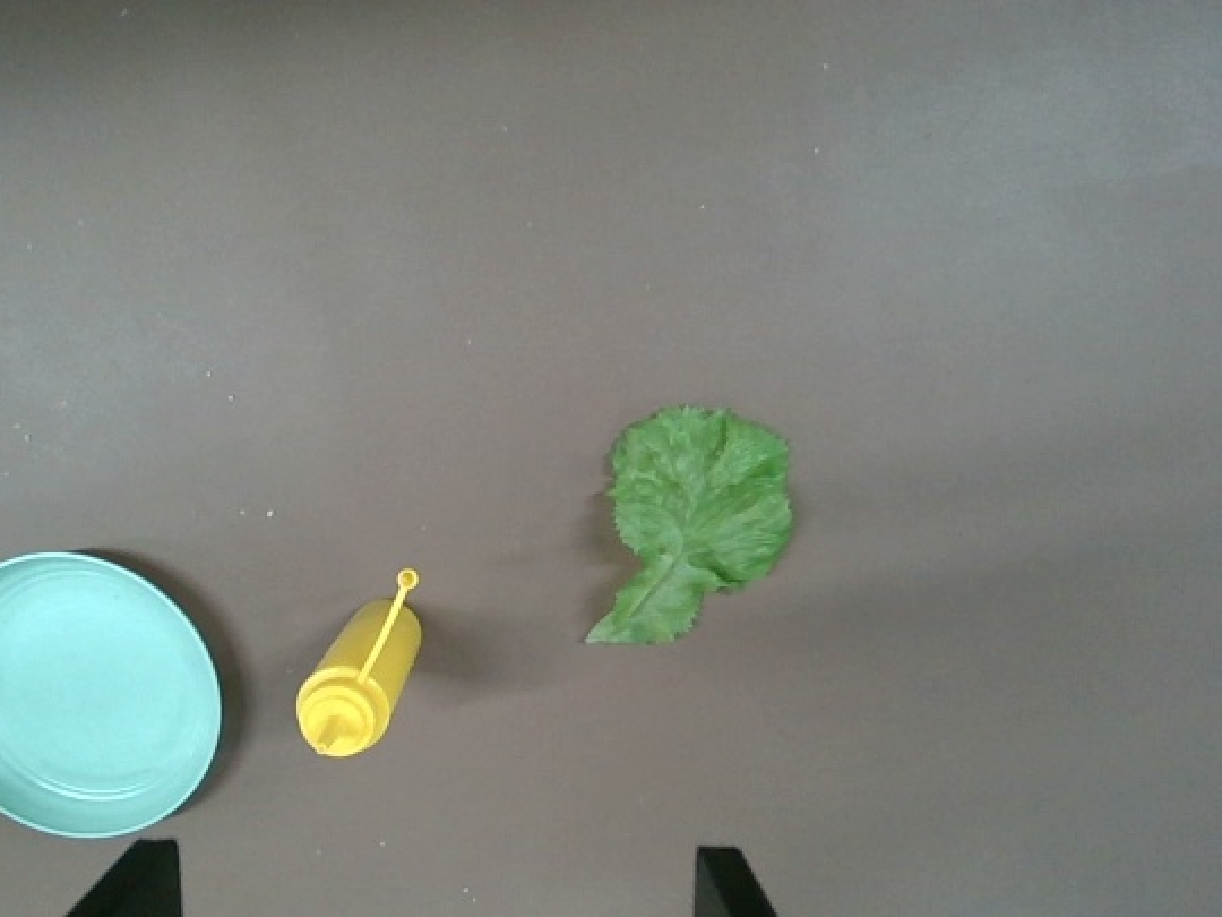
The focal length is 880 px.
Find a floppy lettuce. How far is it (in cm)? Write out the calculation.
Position in the image: (702, 503)
Edge pixels: (682, 635), (712, 411)
Size in the image = √((712 - 682)² + (635 - 411)²) = 226 px
Actual size ≈ 14.3 cm
Distance from the camera = focal length × actual size / size in the image = 880 × 14.3 / 226 = 55.7 cm
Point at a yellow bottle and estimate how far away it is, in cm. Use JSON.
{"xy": [349, 696], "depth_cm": 43.1}
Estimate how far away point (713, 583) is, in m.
0.554
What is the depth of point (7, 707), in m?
0.593
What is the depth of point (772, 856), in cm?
60.1
